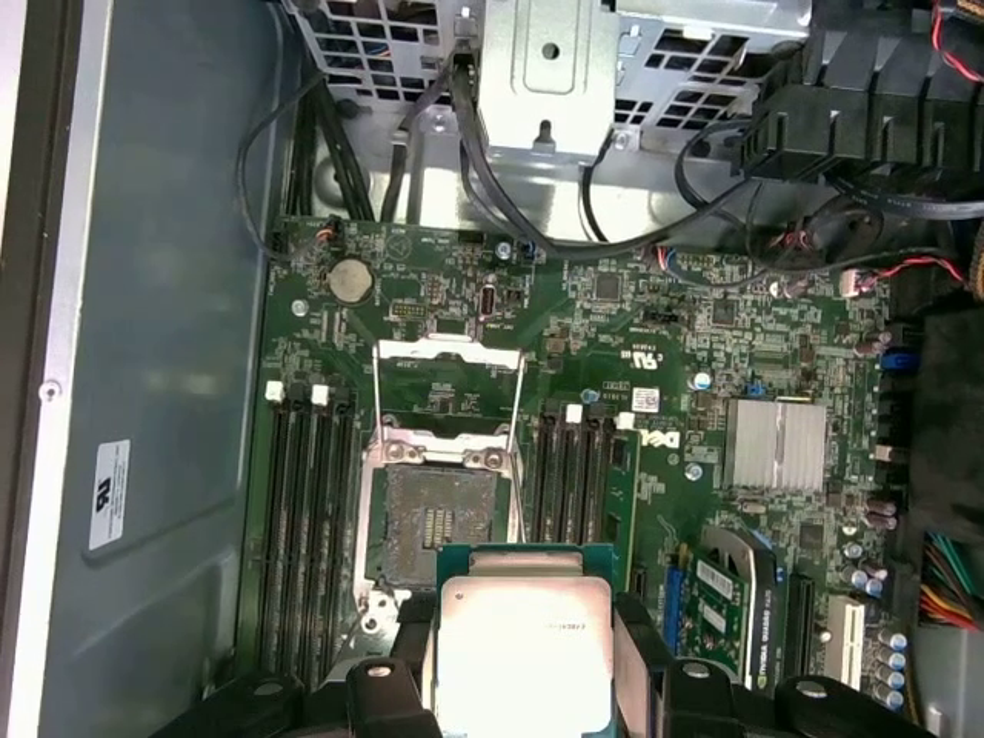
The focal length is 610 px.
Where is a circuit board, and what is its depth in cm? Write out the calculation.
Pixel: (640, 360)
Opposite edges: (252, 445), (865, 494)
Size in the image = √((865 − 252)² + (494 − 445)²) = 615 px
Physical size ≈ 29.8 cm
Distance from the camera = focal length × physical size ÷ size in the image = 610 × 29.8 ÷ 615 = 29.6 cm
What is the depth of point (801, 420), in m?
0.286
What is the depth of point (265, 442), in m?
0.285
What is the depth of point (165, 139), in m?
0.182
